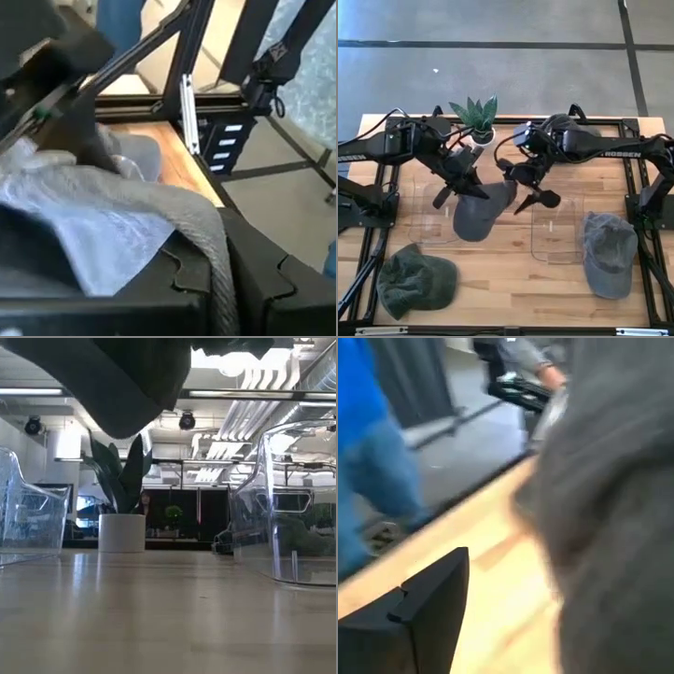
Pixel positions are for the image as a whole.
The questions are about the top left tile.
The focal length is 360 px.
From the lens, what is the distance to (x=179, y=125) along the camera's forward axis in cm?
76.0

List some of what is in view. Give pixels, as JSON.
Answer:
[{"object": "cloth", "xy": [95, 222]}]

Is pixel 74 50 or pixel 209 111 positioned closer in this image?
pixel 74 50

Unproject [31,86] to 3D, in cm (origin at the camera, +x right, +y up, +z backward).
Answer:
(-6.8, 4.1, -18.3)

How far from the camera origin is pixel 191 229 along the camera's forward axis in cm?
8.5

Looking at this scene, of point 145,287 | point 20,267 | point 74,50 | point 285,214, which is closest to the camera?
point 145,287

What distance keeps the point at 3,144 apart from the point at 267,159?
7.414 feet

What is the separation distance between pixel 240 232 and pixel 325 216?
2161 millimetres

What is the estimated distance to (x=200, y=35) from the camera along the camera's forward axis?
645mm

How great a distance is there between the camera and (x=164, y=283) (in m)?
0.064

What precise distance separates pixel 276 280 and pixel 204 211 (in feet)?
0.103

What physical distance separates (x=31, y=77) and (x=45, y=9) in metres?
0.061

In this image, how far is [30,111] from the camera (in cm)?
17.8

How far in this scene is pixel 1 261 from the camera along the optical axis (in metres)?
0.144

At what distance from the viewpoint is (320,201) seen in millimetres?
2124

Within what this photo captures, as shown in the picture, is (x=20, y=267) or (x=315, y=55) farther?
(x=315, y=55)

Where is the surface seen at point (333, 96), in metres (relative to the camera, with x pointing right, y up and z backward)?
(1.114, 0.482, -2.369)

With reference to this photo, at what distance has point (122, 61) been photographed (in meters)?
0.623
